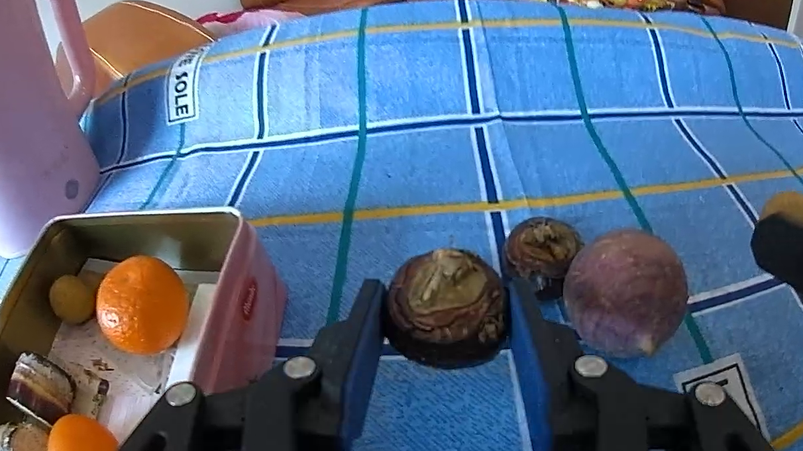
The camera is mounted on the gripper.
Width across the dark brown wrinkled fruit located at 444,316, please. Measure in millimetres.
33
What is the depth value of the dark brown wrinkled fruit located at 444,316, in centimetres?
10.2
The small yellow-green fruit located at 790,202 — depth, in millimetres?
96
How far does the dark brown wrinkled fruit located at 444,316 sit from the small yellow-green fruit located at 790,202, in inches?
4.5
